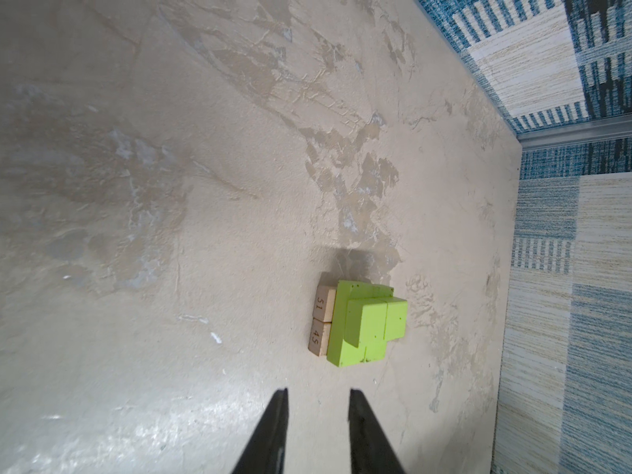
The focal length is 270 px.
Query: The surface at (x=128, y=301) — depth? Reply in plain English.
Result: In this image, the depth of the surface at (x=128, y=301) is roughly 14.1 centimetres.
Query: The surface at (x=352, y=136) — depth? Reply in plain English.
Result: In this image, the depth of the surface at (x=352, y=136) is roughly 23.9 centimetres.
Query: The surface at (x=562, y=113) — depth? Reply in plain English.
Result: In this image, the depth of the surface at (x=562, y=113) is roughly 52.2 centimetres.
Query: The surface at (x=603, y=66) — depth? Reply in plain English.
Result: In this image, the depth of the surface at (x=603, y=66) is roughly 39.7 centimetres.
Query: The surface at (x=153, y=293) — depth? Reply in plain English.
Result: In this image, the depth of the surface at (x=153, y=293) is roughly 14.8 centimetres.
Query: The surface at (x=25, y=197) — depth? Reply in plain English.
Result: In this image, the depth of the surface at (x=25, y=197) is roughly 11.5 centimetres.
